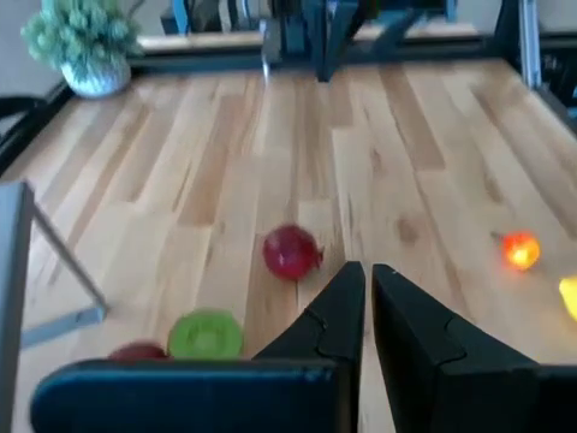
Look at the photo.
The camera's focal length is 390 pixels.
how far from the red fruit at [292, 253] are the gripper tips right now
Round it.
22 centimeters
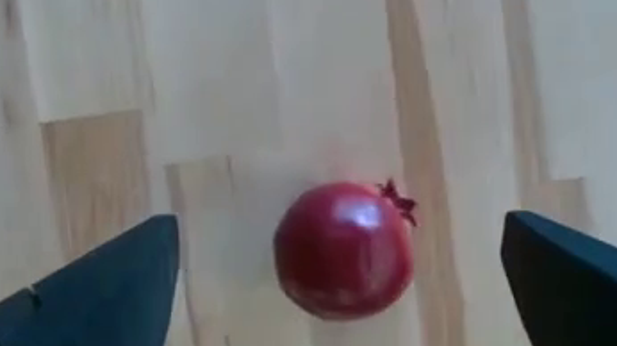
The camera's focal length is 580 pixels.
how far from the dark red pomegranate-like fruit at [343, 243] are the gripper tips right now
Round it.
9 centimeters
